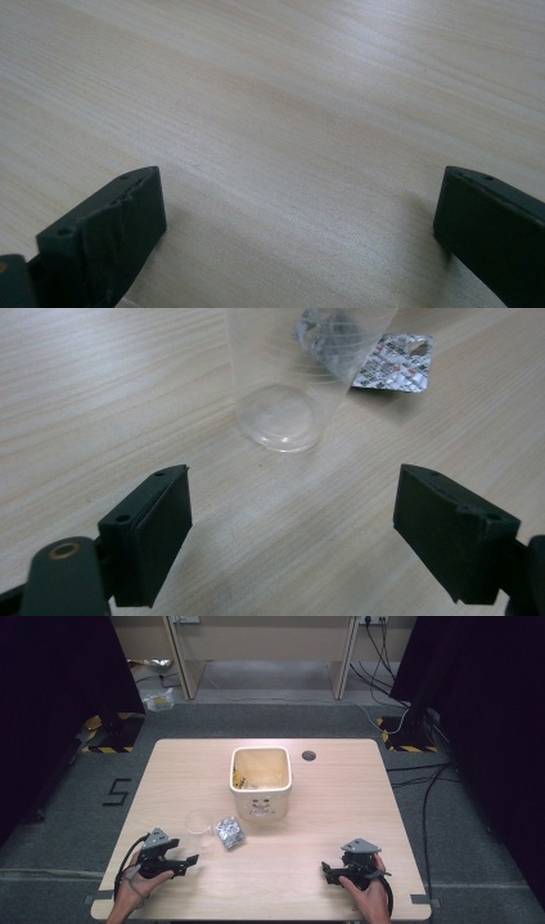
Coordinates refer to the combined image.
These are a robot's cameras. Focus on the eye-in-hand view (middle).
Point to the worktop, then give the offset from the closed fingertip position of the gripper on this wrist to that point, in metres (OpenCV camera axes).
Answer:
(97,390), offset (-0.105, -0.046, 0.037)

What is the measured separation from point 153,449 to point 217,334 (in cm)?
9.6

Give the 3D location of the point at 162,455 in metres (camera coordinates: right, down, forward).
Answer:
(-0.053, -0.004, 0.135)

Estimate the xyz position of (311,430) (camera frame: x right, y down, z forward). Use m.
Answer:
(0.019, -0.015, 0.135)

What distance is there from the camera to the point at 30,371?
152mm

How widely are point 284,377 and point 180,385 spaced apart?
0.263 ft

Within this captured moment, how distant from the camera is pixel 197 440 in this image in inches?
5.56

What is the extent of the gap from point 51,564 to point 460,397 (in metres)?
0.22

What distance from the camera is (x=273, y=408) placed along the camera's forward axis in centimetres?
12.1

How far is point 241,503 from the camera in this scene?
0.13 metres

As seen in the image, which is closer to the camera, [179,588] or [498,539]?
[498,539]

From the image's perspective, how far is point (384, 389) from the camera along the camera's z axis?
0.18m

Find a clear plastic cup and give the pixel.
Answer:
[292,385]

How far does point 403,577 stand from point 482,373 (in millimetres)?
166

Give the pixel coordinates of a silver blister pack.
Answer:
(392, 369)

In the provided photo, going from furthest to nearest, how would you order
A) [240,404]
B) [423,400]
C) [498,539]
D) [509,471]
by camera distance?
[423,400]
[509,471]
[240,404]
[498,539]

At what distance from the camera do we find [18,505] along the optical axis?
0.12 metres

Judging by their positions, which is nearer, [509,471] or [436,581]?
[436,581]

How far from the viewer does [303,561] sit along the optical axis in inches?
4.62

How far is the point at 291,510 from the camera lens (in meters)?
0.13
